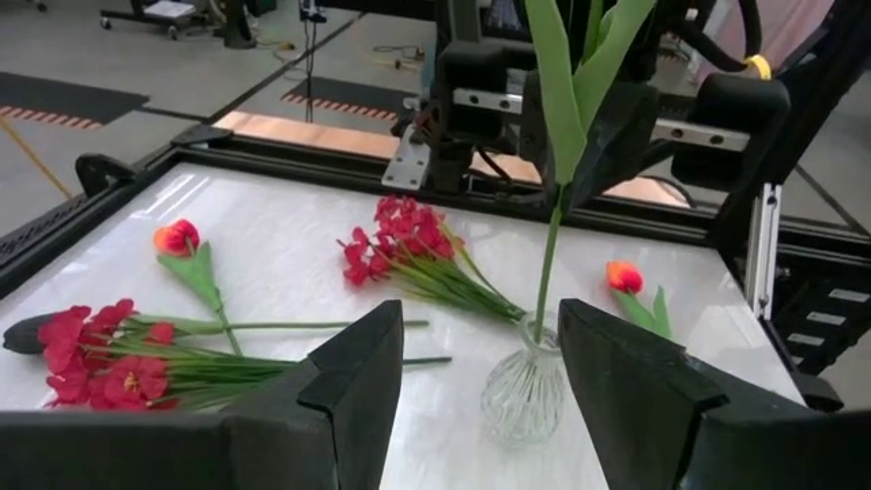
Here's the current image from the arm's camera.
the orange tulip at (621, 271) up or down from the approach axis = down
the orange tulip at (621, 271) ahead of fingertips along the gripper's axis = 34.0 cm
